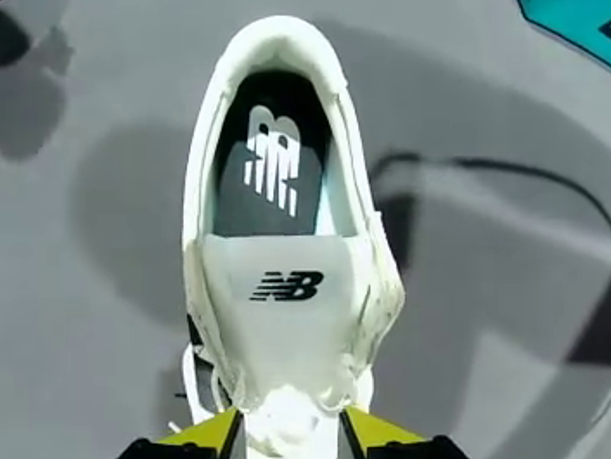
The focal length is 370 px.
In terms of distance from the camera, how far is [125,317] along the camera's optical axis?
21.6cm

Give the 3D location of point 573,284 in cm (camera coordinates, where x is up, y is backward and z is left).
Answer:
(-4.2, -27.1, -24.9)

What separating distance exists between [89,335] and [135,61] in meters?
0.20

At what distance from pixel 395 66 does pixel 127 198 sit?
218mm

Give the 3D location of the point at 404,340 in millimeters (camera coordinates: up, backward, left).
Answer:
(-76, -242, -70)

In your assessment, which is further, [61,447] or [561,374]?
[561,374]

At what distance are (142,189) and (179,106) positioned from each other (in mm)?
63

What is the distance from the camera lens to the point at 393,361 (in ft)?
0.79

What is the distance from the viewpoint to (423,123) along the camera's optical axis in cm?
26.0

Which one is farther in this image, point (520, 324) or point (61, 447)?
point (520, 324)

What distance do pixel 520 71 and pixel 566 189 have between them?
0.386 feet

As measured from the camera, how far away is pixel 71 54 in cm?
22.7

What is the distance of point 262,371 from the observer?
0.12 m

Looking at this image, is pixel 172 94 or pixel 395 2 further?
pixel 395 2

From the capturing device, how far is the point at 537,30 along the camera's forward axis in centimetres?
29.5

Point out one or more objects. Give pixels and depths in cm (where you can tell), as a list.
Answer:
- tongue [288,286]: 13.0 cm
- dark insole [270,165]

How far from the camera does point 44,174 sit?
0.710 ft

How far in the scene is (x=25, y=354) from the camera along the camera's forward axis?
20.1 cm
